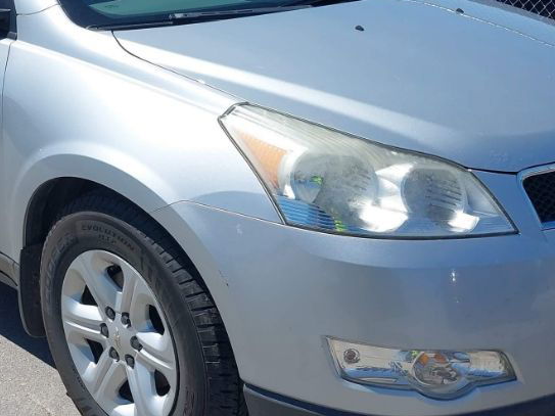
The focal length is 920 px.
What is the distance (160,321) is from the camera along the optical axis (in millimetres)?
2605

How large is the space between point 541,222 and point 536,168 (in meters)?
0.14

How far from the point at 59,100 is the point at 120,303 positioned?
62 cm

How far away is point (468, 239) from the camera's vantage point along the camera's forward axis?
86.9 inches

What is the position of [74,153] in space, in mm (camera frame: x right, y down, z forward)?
(-582, -155, 2608)

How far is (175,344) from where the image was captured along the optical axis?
8.20 feet

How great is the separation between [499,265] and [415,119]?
0.42 meters

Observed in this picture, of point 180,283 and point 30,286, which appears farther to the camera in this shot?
point 30,286

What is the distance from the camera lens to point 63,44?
9.05 feet

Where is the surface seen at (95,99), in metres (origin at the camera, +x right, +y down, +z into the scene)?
(-0.52, -0.31, 2.61)

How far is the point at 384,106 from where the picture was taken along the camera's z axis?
2.38 metres

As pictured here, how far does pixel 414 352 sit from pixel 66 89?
1.26 meters

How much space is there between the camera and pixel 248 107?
238 centimetres

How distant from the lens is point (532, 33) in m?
3.16

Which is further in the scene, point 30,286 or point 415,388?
point 30,286

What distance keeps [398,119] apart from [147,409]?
1.11 metres

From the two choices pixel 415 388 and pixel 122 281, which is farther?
pixel 122 281

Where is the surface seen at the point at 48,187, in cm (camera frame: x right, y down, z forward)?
(-71, -6, 281)

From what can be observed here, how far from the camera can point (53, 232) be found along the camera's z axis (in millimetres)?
2803

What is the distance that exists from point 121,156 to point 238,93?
1.20ft

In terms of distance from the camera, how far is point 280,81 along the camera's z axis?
246 centimetres
